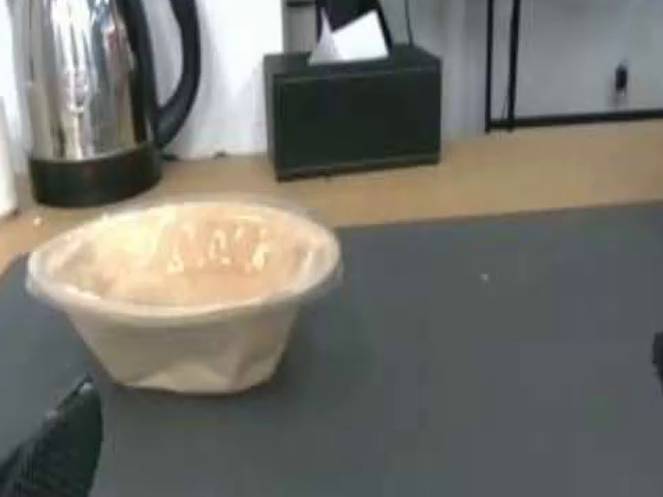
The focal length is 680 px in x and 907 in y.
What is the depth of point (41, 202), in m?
0.757
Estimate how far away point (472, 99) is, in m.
2.998
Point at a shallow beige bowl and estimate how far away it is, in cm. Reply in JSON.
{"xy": [152, 267], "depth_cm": 48.3}
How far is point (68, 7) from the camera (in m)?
0.689
